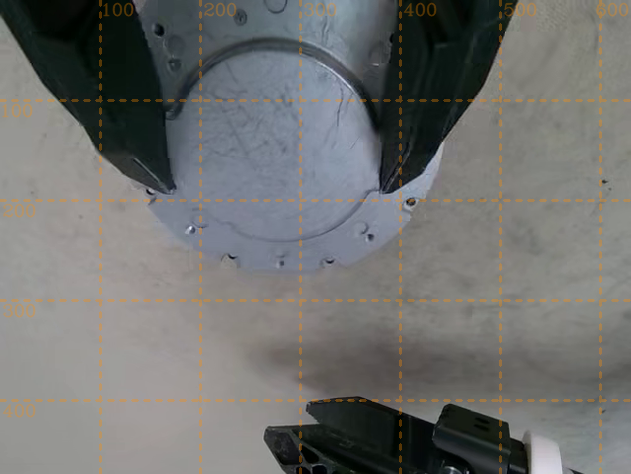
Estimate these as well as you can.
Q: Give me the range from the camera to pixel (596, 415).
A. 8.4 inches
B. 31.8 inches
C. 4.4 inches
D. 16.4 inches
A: A
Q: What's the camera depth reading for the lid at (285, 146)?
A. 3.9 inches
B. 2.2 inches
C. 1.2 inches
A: A
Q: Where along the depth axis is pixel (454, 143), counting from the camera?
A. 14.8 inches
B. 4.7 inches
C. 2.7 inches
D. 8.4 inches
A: B
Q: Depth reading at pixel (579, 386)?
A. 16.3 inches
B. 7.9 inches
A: B
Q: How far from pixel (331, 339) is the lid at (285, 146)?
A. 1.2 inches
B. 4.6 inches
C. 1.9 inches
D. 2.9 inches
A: B
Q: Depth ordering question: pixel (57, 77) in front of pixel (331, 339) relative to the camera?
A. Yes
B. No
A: A
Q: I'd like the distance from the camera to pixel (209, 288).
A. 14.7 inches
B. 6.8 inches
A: B
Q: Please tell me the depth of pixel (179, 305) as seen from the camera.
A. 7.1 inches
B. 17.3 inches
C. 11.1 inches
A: A
